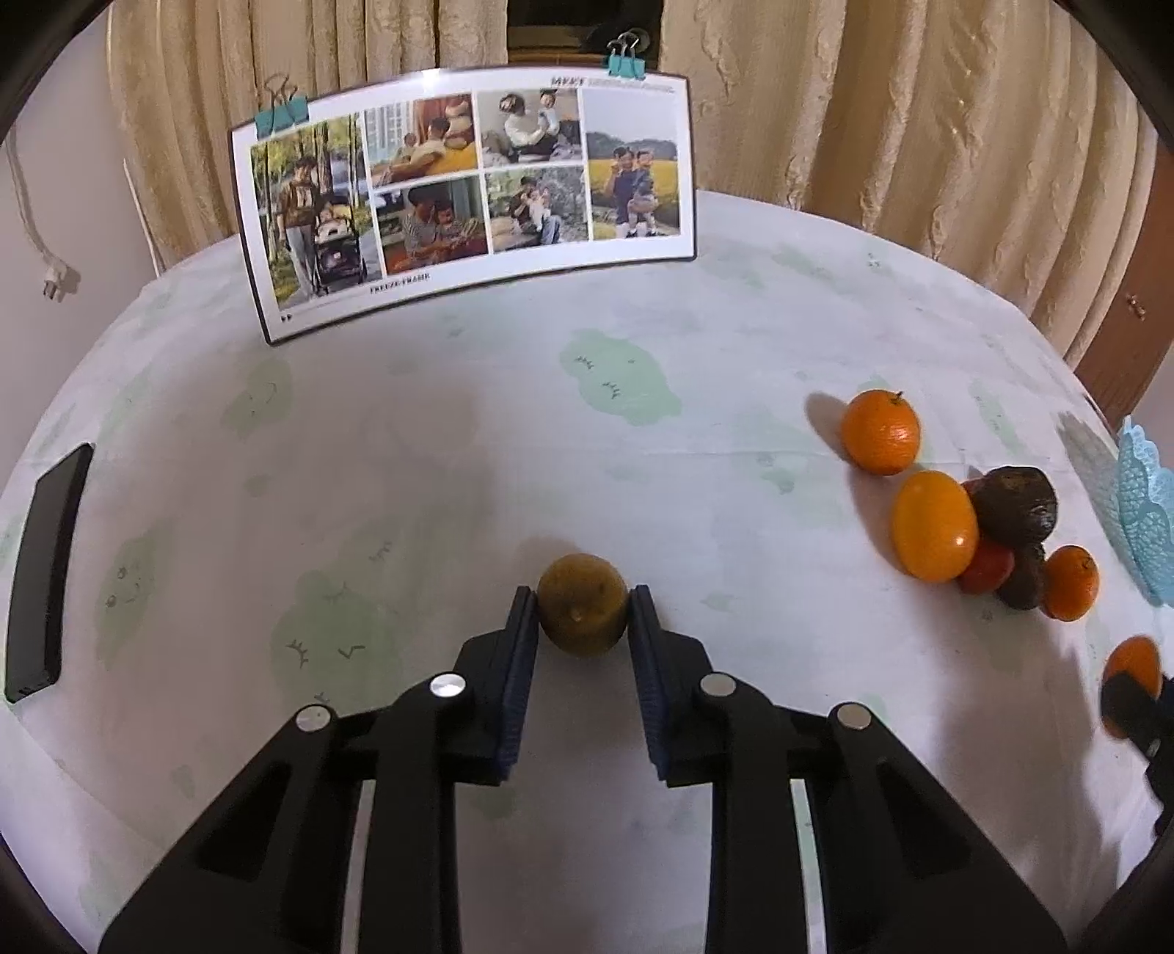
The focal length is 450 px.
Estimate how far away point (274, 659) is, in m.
0.12
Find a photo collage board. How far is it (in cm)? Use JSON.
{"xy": [470, 199], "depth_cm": 22.1}
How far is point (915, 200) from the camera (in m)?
0.47
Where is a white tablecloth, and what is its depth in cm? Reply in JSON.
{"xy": [441, 478], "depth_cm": 16.4}
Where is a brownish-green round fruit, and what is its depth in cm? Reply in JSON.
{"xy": [584, 613], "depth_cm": 11.2}
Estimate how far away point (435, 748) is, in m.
0.06
